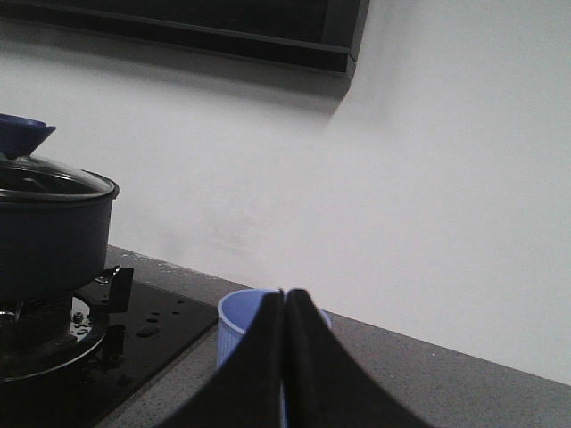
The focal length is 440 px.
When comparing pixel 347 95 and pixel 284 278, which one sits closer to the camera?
pixel 347 95

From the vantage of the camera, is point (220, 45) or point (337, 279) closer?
point (220, 45)

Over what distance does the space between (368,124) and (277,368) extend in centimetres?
50.3

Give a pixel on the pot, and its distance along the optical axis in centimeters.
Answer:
(49, 236), 34.1 centimeters

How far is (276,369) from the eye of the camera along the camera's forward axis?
3.00 inches

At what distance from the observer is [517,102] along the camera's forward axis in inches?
19.72

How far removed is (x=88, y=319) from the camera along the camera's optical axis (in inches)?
17.09

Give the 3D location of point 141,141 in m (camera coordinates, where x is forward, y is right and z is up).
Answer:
(0.650, -0.208, 0.092)

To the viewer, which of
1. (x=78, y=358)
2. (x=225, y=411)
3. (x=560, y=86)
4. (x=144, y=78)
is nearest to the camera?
(x=225, y=411)

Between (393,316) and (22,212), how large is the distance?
0.440m

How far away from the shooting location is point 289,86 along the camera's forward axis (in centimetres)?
57.5

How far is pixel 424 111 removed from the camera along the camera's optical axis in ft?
1.738

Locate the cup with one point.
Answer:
(239, 325)

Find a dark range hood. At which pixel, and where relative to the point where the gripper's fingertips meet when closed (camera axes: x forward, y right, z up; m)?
(223, 31), offset (0.404, -0.073, 0.234)

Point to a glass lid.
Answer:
(40,174)

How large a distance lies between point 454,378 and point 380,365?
8.6 centimetres

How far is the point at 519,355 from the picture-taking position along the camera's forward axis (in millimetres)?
539

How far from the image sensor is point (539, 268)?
51.9 centimetres

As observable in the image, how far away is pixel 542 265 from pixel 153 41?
0.544 m

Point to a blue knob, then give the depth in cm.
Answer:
[22,134], 36.6 cm

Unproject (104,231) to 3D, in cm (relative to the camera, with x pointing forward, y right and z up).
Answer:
(40.6, -16.3, -2.6)

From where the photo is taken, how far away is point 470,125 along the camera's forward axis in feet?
1.697
